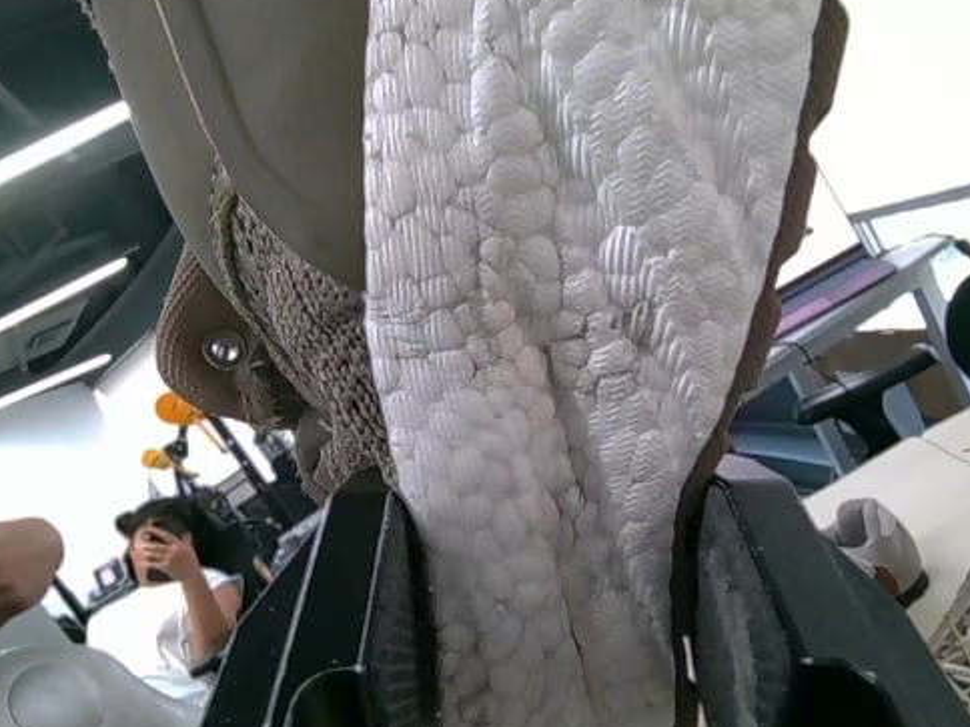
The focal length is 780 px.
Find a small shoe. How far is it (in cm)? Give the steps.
Position in the image: (868, 535)
Endpoints: (841, 508), (925, 588)
Size in pixels = √((925 - 841)² + (588 - 508)²) = 116 px
True size ≈ 7.2 cm
Depth = focal length · true size / size in pixels = 780 · 7.2 / 116 = 48.4 cm
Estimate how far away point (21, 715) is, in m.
0.293
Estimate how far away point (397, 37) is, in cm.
7.4
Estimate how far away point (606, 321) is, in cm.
7.8
